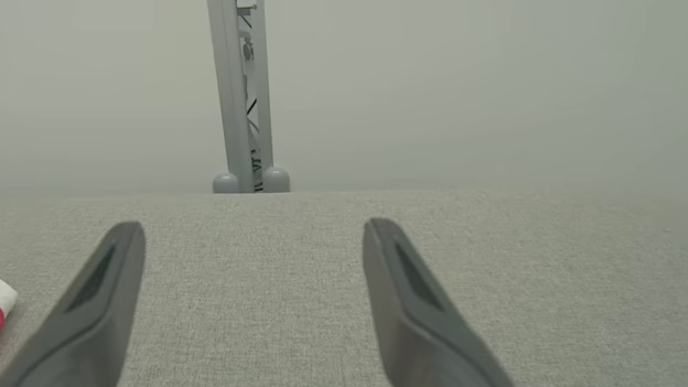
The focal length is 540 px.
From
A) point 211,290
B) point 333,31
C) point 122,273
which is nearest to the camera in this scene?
point 122,273

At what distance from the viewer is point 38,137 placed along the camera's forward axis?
725 millimetres

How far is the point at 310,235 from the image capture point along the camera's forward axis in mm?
416

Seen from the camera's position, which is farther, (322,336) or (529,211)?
(529,211)

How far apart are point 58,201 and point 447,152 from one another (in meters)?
0.519

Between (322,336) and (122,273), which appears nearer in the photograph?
(122,273)

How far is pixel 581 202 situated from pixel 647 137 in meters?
0.379

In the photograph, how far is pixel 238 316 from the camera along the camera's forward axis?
32.5 cm

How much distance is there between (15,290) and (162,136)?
17.03 inches

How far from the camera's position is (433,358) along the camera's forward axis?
0.259ft

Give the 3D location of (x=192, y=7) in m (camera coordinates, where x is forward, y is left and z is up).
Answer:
(0.661, 0.190, 0.235)

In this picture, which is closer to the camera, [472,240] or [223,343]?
[223,343]

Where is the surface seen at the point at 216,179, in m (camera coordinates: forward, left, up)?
(0.784, 0.188, 0.021)

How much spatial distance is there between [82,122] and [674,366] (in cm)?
70.1

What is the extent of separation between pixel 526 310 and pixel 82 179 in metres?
0.654

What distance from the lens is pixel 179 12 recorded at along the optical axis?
0.662 metres

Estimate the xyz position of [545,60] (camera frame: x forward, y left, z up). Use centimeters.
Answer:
(73.3, -24.6, 16.7)

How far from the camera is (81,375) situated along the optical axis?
0.238 ft

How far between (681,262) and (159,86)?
0.591 m

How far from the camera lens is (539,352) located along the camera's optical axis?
31.8 centimetres

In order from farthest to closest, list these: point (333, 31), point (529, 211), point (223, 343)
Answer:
point (333, 31) > point (529, 211) > point (223, 343)

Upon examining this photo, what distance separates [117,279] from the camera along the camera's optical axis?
0.280ft

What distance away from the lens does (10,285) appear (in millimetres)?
343
